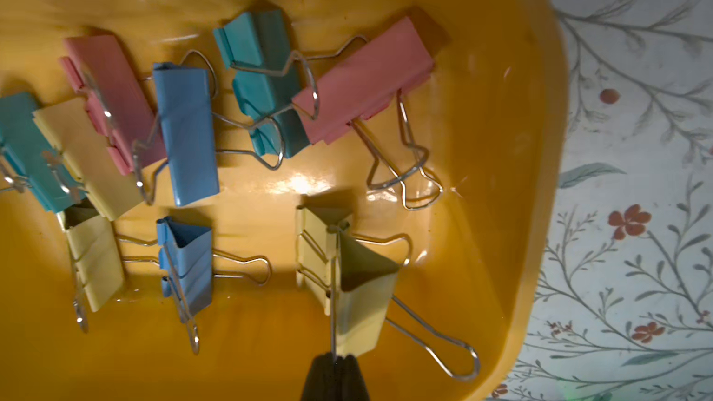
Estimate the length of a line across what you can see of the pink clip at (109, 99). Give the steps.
Physical span ≈ 2.4 cm
Edge pixels: (86, 111), (139, 85)
Span in the image = sqrt((139 - 86)^2 + (111 - 85)^2) = 59 px
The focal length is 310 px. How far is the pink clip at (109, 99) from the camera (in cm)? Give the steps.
Depth = focal length * physical span / span in the image = 310 * 2.4 / 59 = 12.6 cm
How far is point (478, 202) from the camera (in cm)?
12.4
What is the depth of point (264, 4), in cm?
11.9
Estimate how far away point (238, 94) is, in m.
0.132
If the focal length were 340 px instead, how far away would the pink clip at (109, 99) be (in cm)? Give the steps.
Depth = focal length * physical span / span in the image = 340 * 2.4 / 59 = 13.8 cm
